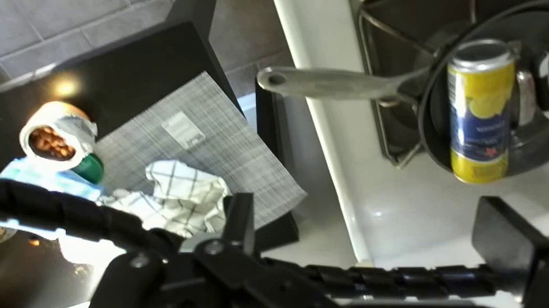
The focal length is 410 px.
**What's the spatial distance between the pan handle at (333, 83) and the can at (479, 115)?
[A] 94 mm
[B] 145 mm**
[B] 145 mm

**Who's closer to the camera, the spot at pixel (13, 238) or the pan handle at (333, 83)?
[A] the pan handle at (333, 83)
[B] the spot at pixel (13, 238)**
[A] the pan handle at (333, 83)

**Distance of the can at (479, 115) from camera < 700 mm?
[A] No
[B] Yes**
[B] Yes

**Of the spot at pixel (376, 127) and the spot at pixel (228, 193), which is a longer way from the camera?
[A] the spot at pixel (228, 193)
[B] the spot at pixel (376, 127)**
[A] the spot at pixel (228, 193)

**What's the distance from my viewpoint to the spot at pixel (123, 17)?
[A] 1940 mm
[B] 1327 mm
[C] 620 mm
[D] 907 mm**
[B] 1327 mm

